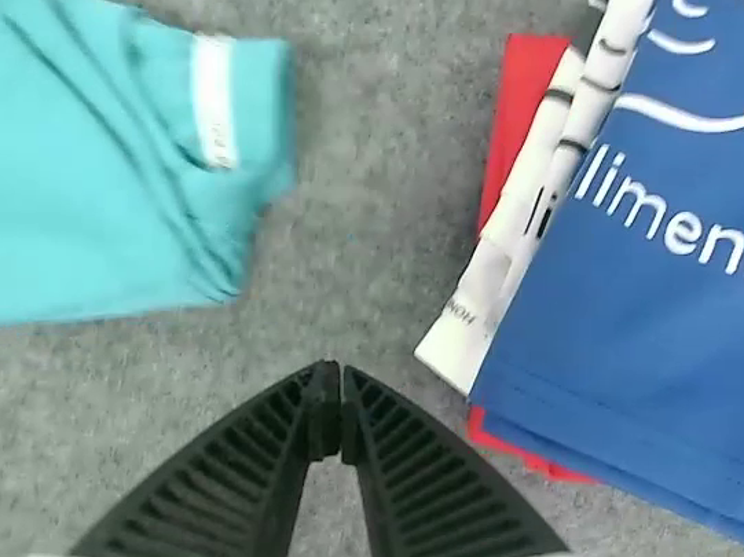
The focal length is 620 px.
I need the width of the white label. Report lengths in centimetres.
1.3
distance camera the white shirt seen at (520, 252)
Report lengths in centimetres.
22.3
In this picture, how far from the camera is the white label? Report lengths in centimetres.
21.2
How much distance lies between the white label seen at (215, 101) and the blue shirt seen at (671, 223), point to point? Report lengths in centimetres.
15.9
